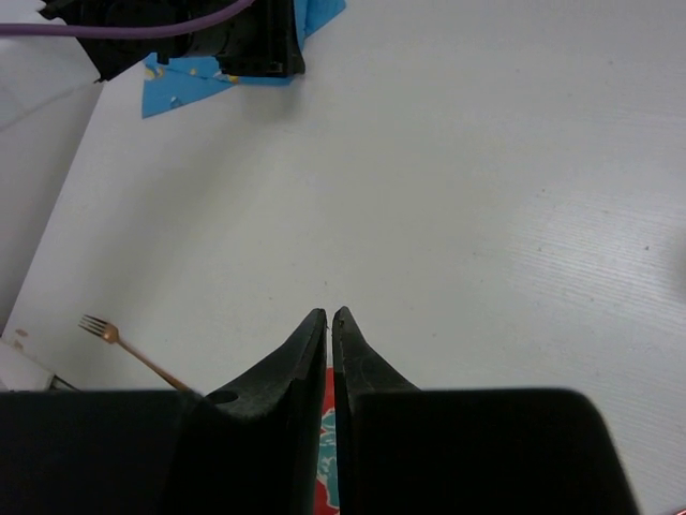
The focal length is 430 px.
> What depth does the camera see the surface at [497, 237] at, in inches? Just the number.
16.5
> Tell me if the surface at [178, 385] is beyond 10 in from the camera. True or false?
true
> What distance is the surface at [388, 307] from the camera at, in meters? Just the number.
0.445
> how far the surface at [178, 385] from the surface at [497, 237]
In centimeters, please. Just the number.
41.2
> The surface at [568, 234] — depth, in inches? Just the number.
15.5
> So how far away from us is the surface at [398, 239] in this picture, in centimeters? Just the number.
45.6
